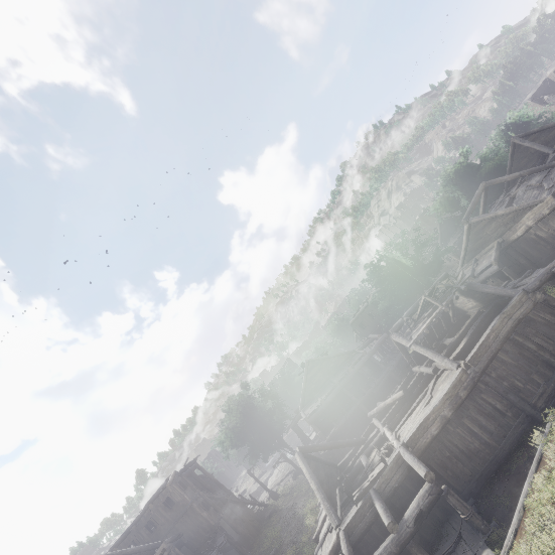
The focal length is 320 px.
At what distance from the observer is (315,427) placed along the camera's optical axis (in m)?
29.5

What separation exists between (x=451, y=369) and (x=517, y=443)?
3.80 m

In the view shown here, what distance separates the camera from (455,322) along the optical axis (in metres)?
21.0

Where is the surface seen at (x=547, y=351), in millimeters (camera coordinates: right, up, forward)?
(12097, -3320, 13695)

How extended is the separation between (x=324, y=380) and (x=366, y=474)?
18.2 m

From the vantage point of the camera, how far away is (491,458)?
1291cm

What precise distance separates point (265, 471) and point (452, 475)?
67.3 meters

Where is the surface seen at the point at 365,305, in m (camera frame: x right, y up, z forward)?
(11.43, -3.77, 40.90)

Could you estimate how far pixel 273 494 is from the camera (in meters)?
37.0

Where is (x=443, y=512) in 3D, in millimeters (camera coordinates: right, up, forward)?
(7033, -9915, 12740)

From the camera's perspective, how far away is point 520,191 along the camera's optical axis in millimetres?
21887

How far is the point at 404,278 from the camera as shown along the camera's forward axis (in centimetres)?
3761

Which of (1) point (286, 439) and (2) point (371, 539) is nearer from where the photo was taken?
(2) point (371, 539)

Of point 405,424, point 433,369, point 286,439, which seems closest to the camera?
point 405,424

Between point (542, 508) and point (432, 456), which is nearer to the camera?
point (542, 508)

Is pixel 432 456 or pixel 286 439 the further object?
pixel 286 439

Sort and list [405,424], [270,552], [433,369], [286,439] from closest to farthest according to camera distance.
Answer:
[405,424] < [433,369] < [270,552] < [286,439]

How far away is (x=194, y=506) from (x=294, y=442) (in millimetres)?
47136

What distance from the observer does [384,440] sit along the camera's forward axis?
59.8 feet

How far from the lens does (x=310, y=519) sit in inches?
949

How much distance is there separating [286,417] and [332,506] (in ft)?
77.7

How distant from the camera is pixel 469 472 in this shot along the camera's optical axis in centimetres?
1293

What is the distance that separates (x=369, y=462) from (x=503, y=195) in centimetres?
3078
